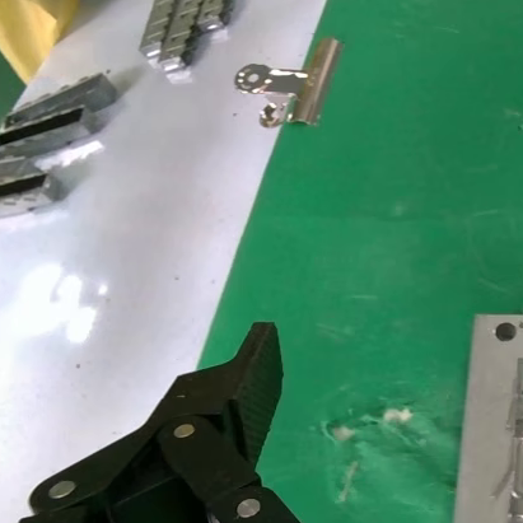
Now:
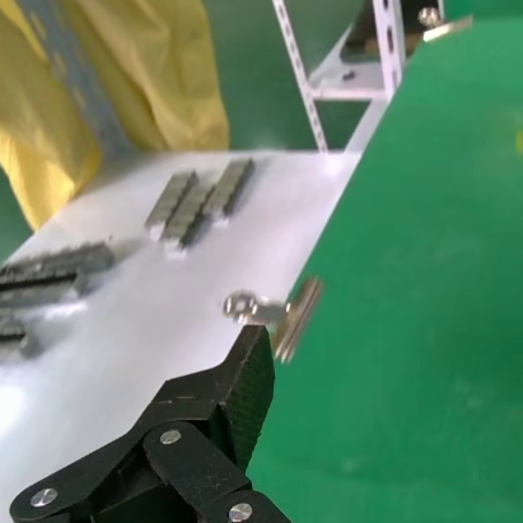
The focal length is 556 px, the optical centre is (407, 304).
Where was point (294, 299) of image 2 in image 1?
[311, 66]
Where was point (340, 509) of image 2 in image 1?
[394, 253]
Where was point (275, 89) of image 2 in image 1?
out of view
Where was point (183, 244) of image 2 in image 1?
[185, 63]
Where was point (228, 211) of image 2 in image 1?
[225, 20]
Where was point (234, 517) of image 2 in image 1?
on the gripper
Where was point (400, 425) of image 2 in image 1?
[447, 165]
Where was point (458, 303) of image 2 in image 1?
[496, 35]
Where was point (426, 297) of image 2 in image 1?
[458, 35]
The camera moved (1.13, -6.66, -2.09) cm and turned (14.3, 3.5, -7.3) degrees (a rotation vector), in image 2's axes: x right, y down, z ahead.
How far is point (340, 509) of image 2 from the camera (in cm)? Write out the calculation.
In image 1: (394, 253)
Lens distortion: small
Without the rotation = (394, 253) rotated by (-14.3, -3.5, 7.3) degrees = (357, 389)
Parallax in y = 389 - 509 = -120 px
Pixels from centre = 389 - 304 = 85 px
Depth = (focal length * move down - pixels from centre * move ahead) / parallax = (556 * (-6.66) - 85 * (-2.09)) / (-120) = (-3702.96 - (-177.65)) / (-120) = -3525.31 / (-120) = 29.4 cm
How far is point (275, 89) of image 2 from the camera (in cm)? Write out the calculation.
In image 1: out of view, so can't triangulate
Depth: about 226.4 cm
